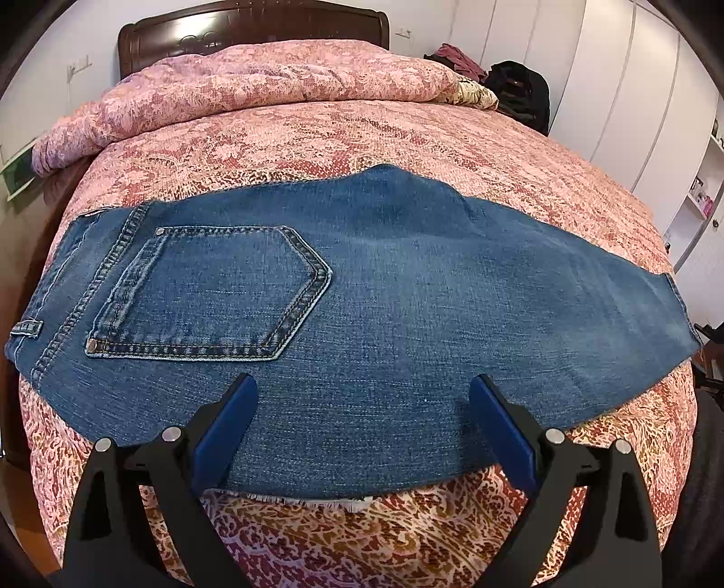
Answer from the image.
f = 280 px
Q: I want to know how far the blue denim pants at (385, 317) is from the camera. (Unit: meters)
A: 0.154m
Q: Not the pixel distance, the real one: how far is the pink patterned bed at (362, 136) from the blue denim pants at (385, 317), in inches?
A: 14.2in
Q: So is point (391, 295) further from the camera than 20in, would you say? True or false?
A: False
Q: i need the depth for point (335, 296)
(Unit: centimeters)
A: 15.7cm
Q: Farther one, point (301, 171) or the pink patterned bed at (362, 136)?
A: The pink patterned bed at (362, 136)
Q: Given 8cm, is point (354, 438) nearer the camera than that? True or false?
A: False
